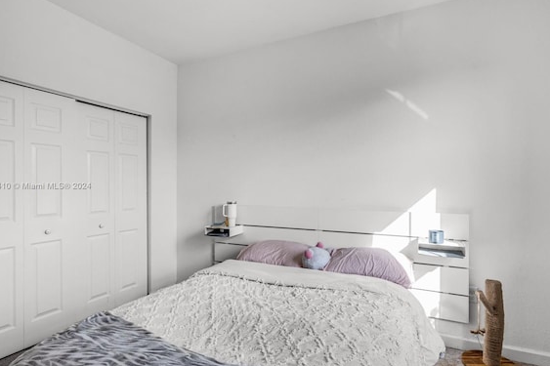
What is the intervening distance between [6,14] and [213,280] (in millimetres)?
2369

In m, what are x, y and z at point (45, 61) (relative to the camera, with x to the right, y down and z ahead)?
(-1.79, -0.94, 2.56)

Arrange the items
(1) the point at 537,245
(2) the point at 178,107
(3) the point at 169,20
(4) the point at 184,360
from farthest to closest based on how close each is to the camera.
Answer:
(2) the point at 178,107, (3) the point at 169,20, (1) the point at 537,245, (4) the point at 184,360

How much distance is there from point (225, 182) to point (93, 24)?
186 cm

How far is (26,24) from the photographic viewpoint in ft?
8.00

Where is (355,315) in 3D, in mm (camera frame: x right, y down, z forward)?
(418, 694, 1687)

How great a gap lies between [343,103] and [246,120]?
1028 millimetres

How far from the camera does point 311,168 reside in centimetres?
310

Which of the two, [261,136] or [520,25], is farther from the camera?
[261,136]

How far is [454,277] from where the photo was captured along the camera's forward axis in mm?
2462

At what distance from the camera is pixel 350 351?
134cm

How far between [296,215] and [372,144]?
0.95 meters

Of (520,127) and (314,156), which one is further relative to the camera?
(314,156)

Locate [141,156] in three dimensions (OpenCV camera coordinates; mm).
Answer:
(-1434, -282, 3507)

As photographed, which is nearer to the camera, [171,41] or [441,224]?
[441,224]

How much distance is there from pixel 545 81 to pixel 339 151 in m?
1.55

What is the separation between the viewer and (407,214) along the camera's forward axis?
2635mm

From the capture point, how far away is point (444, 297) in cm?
250

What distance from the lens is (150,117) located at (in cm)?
356

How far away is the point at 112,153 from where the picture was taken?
3.20 meters

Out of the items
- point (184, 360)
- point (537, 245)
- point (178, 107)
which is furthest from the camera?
point (178, 107)

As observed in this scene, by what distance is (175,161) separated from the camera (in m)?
3.84

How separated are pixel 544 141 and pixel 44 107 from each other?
3.77m
